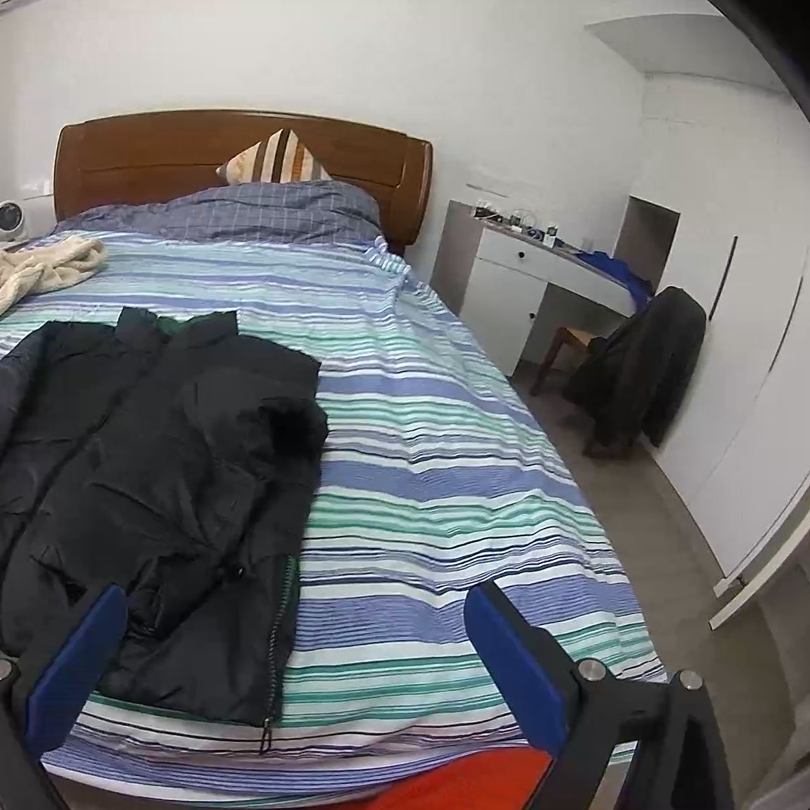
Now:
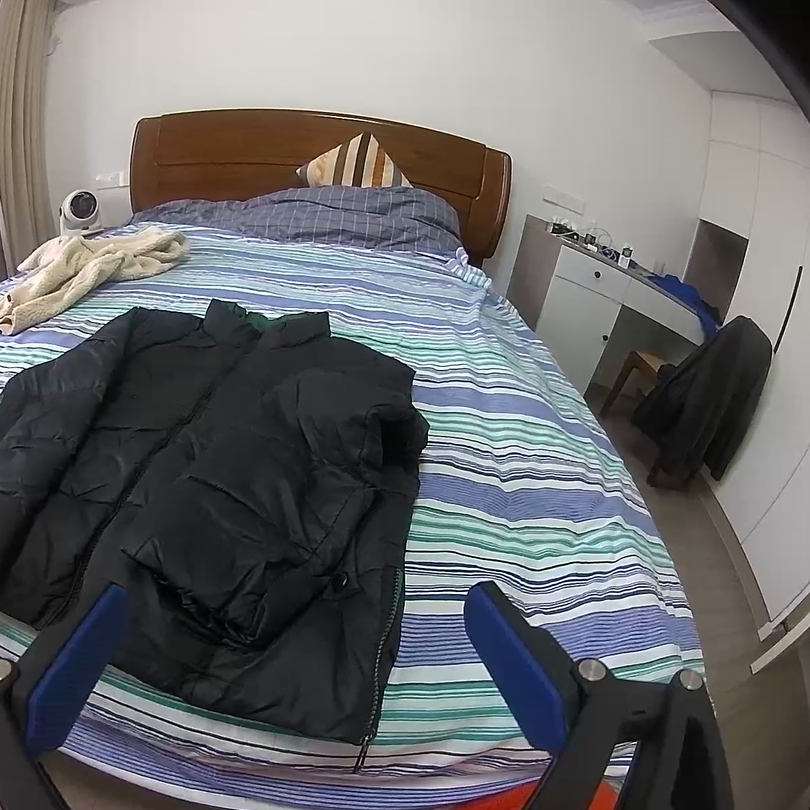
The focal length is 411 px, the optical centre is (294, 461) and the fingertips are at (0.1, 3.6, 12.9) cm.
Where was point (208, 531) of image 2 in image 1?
[110, 532]
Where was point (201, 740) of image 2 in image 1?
[124, 731]
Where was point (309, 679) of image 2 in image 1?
[206, 665]
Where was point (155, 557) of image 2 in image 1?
[58, 559]
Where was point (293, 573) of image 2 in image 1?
[192, 566]
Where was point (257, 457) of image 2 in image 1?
[156, 458]
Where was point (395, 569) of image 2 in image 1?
[287, 556]
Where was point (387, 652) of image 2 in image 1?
[282, 636]
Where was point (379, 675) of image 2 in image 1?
[274, 659]
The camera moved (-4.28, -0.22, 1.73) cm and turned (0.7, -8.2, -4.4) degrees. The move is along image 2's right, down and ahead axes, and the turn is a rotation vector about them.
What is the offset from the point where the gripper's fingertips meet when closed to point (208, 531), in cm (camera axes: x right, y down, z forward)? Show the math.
Same point in image 1: (110, 532)
Lens distortion: too large to triangulate
Depth ≈ 28.0 cm
Right of the camera ≈ -6.0 cm
Down from the camera ≈ 4.9 cm
Offset = (right, down, depth) - fingertips = (-6.0, 4.9, 28.0) - (0.1, 3.6, 12.9) = (-6.1, 1.3, 15.1) cm
Between the fingers? no
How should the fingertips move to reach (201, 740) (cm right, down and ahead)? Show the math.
Same point in image 1: (124, 731)
Lens distortion: too large to triangulate
Depth ≈ 24.4 cm
Right of the camera ≈ -6.8 cm
Down from the camera ≈ 20.3 cm
Offset = (right, down, depth) - fingertips = (-6.8, 20.3, 24.4) - (0.1, 3.6, 12.9) = (-6.9, 16.7, 11.5) cm
Between the fingers? no
